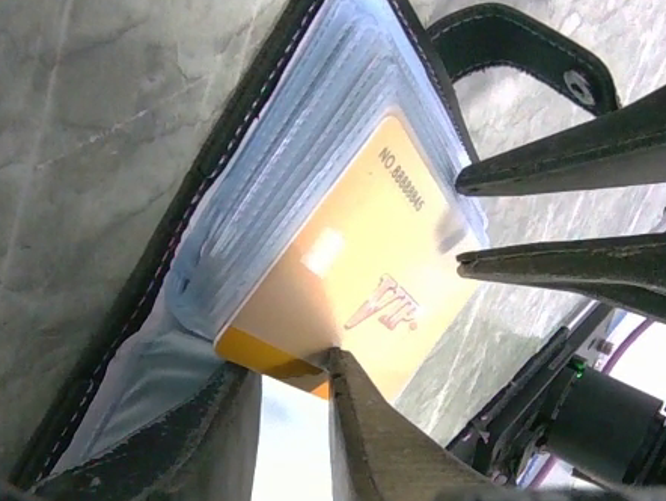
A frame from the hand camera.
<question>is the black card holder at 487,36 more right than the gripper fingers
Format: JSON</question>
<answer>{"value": true}</answer>
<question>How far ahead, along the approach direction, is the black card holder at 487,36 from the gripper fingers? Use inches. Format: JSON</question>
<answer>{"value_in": 2.5}</answer>
